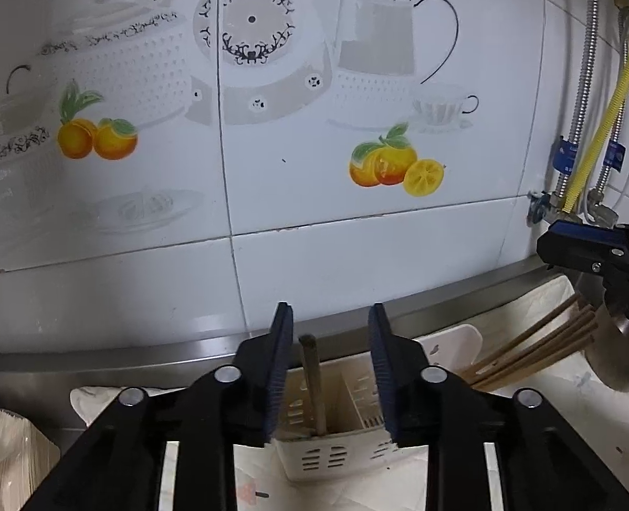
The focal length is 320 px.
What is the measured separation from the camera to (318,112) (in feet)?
0.719

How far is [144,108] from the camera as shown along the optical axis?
17.9 centimetres

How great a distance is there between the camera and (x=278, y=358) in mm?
96

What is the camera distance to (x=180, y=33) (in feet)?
0.523

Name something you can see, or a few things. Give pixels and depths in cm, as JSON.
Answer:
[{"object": "white slotted holder", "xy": [327, 449], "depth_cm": 21.3}]

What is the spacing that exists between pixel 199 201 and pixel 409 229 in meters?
0.197

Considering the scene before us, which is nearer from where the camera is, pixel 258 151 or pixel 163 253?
pixel 258 151

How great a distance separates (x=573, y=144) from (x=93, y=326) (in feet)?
1.824

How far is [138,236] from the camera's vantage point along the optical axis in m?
0.227

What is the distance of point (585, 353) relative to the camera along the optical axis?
14.43 inches

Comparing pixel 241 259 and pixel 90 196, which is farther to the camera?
pixel 241 259

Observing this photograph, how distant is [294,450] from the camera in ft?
0.683

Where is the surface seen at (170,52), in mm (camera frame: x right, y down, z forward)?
(-96, -129, 164)

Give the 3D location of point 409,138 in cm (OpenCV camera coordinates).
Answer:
(8.0, -9.8, 25.3)

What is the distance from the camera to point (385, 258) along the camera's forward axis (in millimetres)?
318

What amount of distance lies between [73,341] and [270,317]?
21.5 centimetres

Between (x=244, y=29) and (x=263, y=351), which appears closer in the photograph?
(x=263, y=351)
